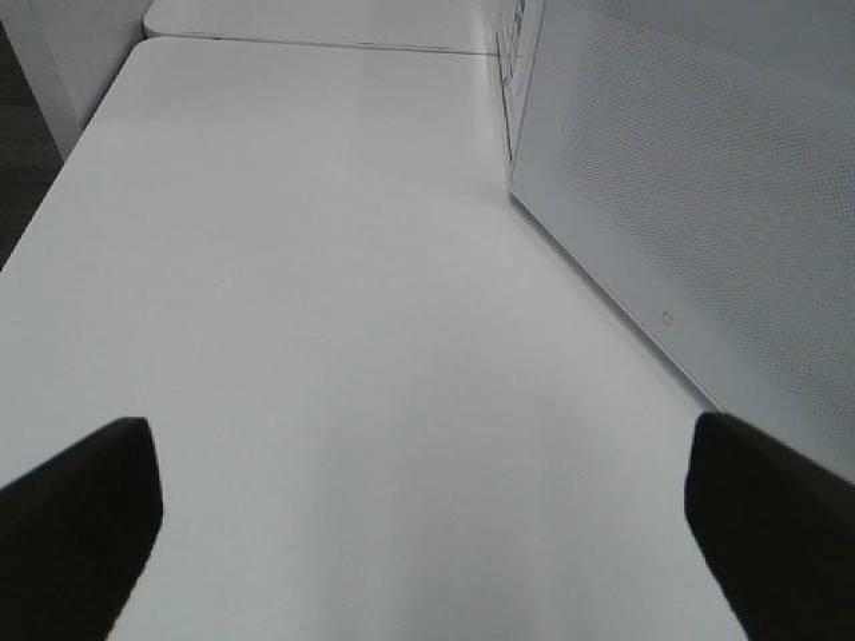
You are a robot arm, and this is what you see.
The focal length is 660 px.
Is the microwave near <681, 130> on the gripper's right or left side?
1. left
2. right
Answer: 2.
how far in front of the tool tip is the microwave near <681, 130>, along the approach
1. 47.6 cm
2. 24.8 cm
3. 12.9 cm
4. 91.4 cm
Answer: 2.
